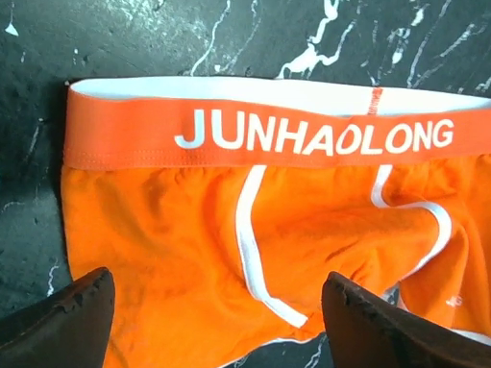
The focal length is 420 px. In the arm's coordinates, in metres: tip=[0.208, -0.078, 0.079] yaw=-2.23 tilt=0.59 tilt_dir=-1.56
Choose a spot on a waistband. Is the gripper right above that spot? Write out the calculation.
Waistband: at (144, 121)
Spot straight below the gripper: (165, 216)
Error right in the image ≈ -0.002 m
Error up in the image ≈ 0.042 m
Image right, in the arm's axes = (cos(yaw), sin(yaw)) = (cos(-2.23), sin(-2.23)) = (-0.612, -0.790)
Image up, in the arm's axes = (-sin(yaw), cos(yaw)) = (0.790, -0.612)
Move = error right * image right + error up * image up = -0.002 * (-0.612, -0.790) + 0.042 * (0.790, -0.612) = (0.034, -0.024) m
New position = tip + move = (0.208, -0.078) + (0.034, -0.024) = (0.242, -0.102) m
Distance to move = sqrt(0.034^2 + (-0.024)^2) = 0.042 m
Lined up (within 0.02 m)? 0.042 >= 0.02, so no
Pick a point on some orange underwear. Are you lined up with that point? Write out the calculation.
Orange underwear: at (249, 185)
Spot straight below the gripper: (165, 216)
Error right in the image ≈ 0.048 m
Error up in the image ≈ 0.004 m
Image right, in the arm's axes = (cos(yaw), sin(yaw)) = (cos(-2.23), sin(-2.23)) = (-0.612, -0.790)
Image up, in the arm's axes = (-sin(yaw), cos(yaw)) = (0.790, -0.612)
Move = error right * image right + error up * image up = 0.048 * (-0.612, -0.790) + 0.004 * (0.790, -0.612) = (-0.026, -0.040) m
New position = tip + move = (0.208, -0.078) + (-0.026, -0.040) = (0.182, -0.118) m
Distance to move = sqrt((-0.026)^2 + (-0.040)^2) = 0.048 m
Lined up (within 0.02 m)? 0.048 >= 0.02, so no
